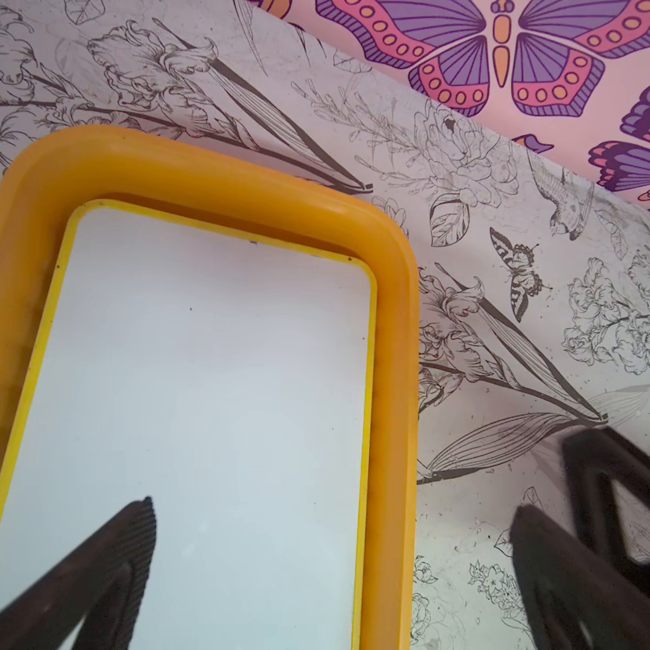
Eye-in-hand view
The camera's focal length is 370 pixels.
Could you estimate how far the whiteboard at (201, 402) is from the fingertips of the gripper? -> 174 millimetres.
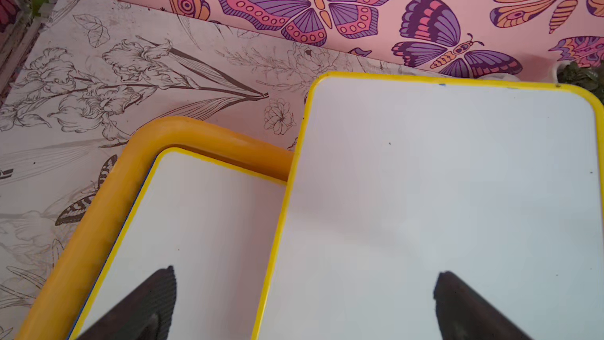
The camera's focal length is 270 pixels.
Could you estimate how far the whiteboard at (443, 177) is from the fingertips of the gripper? -> 134 millimetres.
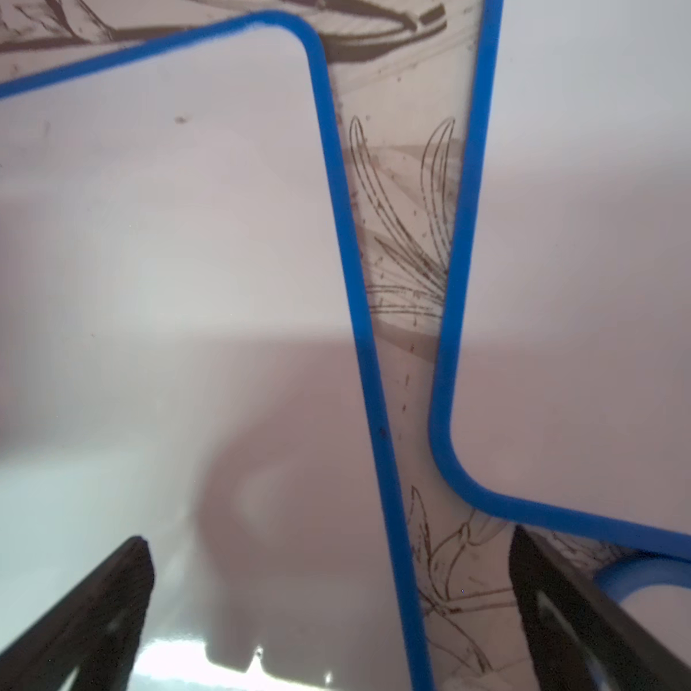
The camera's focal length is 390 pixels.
Could you estimate how far the blue-framed whiteboard at (665, 375) is from the fingertips of the gripper? -> 102 millimetres.
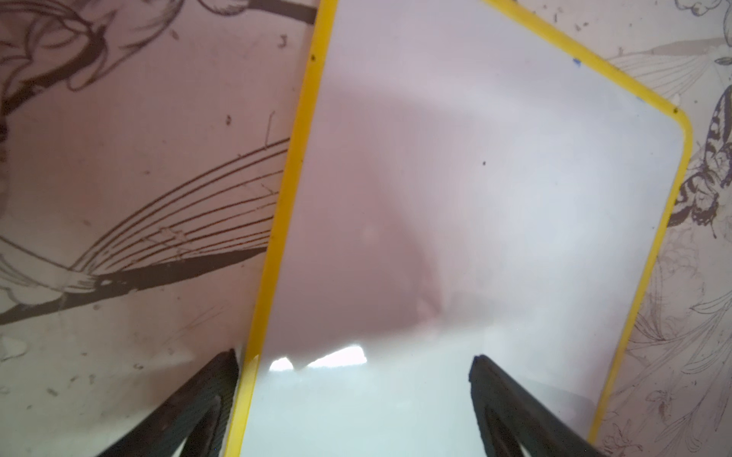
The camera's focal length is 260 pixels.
Could you estimate how far the whiteboard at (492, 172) is from the fingertips of the gripper? -> 96 millimetres.
